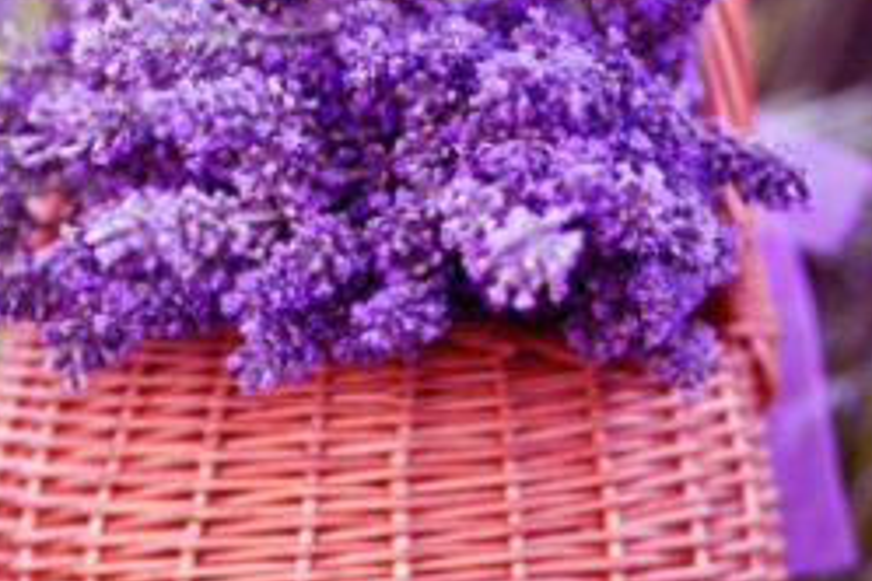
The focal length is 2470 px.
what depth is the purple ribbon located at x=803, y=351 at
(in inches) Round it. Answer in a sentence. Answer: The purple ribbon located at x=803, y=351 sits 27 inches from the camera.
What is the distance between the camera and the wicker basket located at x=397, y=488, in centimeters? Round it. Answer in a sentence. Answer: From where the picture was taken, the wicker basket located at x=397, y=488 is about 56 centimeters away.
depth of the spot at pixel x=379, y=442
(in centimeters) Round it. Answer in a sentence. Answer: The spot at pixel x=379, y=442 has a depth from the camera of 56 centimeters.
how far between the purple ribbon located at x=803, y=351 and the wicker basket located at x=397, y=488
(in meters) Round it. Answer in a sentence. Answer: Going straight from the purple ribbon located at x=803, y=351 to the wicker basket located at x=397, y=488 covers 0.17 meters.
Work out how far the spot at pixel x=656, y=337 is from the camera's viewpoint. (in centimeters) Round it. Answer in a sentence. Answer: The spot at pixel x=656, y=337 has a depth from the camera of 55 centimeters.
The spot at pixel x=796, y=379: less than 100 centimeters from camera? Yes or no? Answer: Yes.
